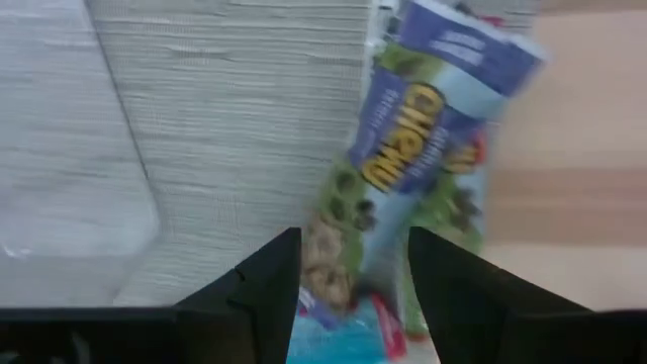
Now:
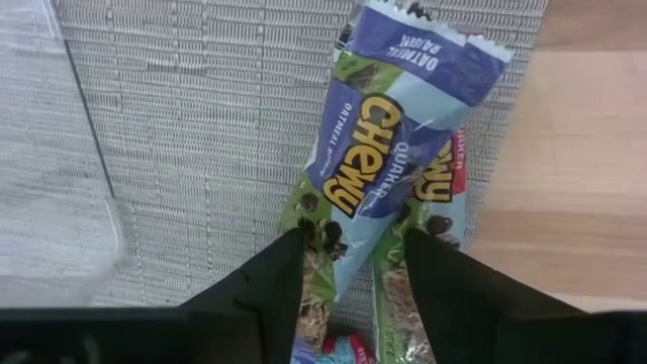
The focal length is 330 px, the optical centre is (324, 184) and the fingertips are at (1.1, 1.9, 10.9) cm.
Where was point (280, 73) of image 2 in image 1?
[303, 52]
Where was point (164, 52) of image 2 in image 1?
[188, 38]
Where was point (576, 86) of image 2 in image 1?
[577, 49]
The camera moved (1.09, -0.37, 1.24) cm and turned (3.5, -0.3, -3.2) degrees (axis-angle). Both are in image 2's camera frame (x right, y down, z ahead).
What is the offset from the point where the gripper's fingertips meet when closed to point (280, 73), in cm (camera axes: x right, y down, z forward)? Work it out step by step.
Match in image 1: (303, 52)
Lens distortion: small
With the camera's turn undone = (303, 52) rotated by (-3.5, 0.3, 3.2) degrees = (312, 74)
Parallax in x = 312 - 280 = 32 px
Pixels from centre = 312 - 324 = -12 px
Depth = (focal length * move right - pixels from centre * move ahead) / parallax = (330 * 1.09 - (-12) * 1.24) / 32 = (359.7 - (-14.88)) / 32 = 374.58 / 32 = 11.7 cm
Right of the camera = (x - centre x) * depth / focal length = (280 - 324) * 11.7 / 330 = -1.6 cm
Down from the camera = (y - centre y) * depth / focal length = (73 - 184) * 11.7 / 330 = -3.9 cm
Offset = (right, down, depth) - fingertips = (-1.6, -3.9, 11.7) - (1.1, 1.9, 10.9) = (-2.7, -5.8, 0.8) cm
Would closing now pinch that exact spot? no
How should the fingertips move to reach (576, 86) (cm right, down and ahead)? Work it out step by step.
Match in image 1: (577, 49)
Lens distortion: small
With the camera's turn undone = (577, 49) rotated by (-3.5, 0.3, 3.2) degrees = (581, 85)
Parallax in x = 581 - 576 = 5 px, too small to triangulate
Depth ~ 11.4 cm
Right of the camera = (x - centre x) * depth / focal length = (576 - 324) * 11.4 / 330 = 8.7 cm
Down from the camera = (y - centre y) * depth / focal length = (86 - 184) * 11.4 / 330 = -3.4 cm
Offset = (right, down, depth) - fingertips = (8.7, -3.4, 11.4) - (1.1, 1.9, 10.9) = (7.6, -5.3, 0.5) cm
Would closing now pinch that exact spot? no
